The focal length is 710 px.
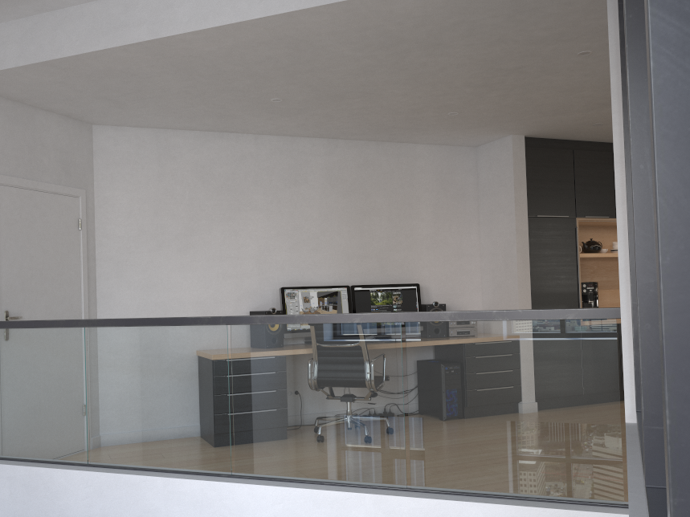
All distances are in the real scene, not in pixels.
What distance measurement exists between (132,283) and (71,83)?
1.84 metres

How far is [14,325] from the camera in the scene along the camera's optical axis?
14.8ft

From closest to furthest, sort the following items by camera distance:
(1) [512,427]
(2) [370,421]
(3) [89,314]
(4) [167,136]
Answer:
(1) [512,427] < (2) [370,421] < (3) [89,314] < (4) [167,136]

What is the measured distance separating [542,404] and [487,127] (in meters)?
3.82

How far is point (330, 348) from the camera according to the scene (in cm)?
374

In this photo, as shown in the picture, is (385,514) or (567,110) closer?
(385,514)

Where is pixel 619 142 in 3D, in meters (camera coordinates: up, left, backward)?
(0.51, -1.21, -3.18)

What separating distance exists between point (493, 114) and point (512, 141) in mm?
908

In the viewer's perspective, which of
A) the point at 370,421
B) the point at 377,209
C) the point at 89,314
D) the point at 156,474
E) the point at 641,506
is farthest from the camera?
the point at 377,209

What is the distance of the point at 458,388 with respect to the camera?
3.50 m

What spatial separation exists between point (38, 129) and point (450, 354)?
146 inches

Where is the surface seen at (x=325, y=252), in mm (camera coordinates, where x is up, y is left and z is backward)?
(57, 185, -6778)

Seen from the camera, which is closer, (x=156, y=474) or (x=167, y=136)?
(x=156, y=474)

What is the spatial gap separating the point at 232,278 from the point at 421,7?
3.31 meters

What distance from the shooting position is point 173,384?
4.09m

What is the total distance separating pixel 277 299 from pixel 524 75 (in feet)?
9.57

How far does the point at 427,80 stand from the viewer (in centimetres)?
512

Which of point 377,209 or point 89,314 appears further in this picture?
point 377,209

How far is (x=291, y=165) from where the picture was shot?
669 centimetres

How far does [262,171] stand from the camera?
6567mm

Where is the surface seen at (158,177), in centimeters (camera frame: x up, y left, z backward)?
(70, 162, -618)

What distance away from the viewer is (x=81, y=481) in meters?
4.17

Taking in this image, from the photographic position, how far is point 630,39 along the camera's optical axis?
1968 millimetres
